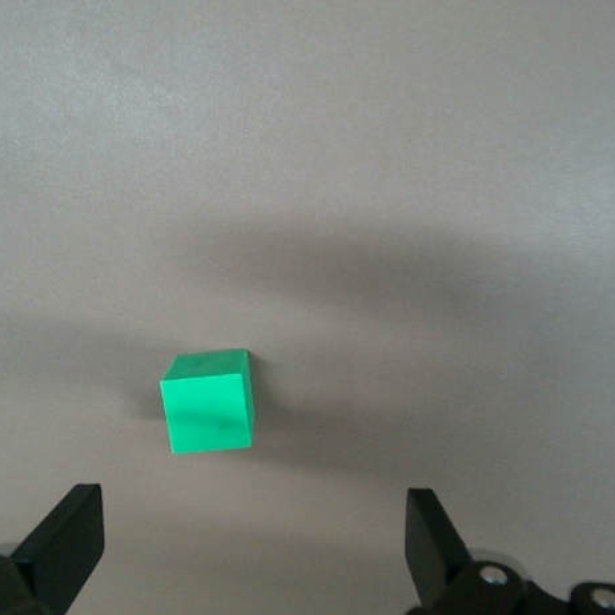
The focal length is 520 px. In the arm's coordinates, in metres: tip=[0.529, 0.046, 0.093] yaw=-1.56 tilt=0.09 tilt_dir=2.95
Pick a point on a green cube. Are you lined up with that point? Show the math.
Green cube: pixel (208, 402)
Spot straight below the gripper: (269, 420)
Offset right in the picture ≈ -0.022 m
Offset up in the picture ≈ 0.024 m
Picture right, in the arm's axes = (cos(yaw), sin(yaw)) = (cos(-1.56), sin(-1.56)) = (0.011, -1.000)
Picture up, in the arm's axes = (-sin(yaw), cos(yaw)) = (1.000, 0.011)
Move = offset right * picture right + offset up * picture up = -0.022 * (0.011, -1.000) + 0.024 * (1.000, 0.011) = (0.024, 0.022) m
Goal = tip + move = (0.529, 0.046) + (0.024, 0.022) = (0.553, 0.068) m
Length of the move = sqrt(0.024^2 + 0.022^2) = 0.033 m
Lined up (within 0.02 m)? 0.033 >= 0.02, so no
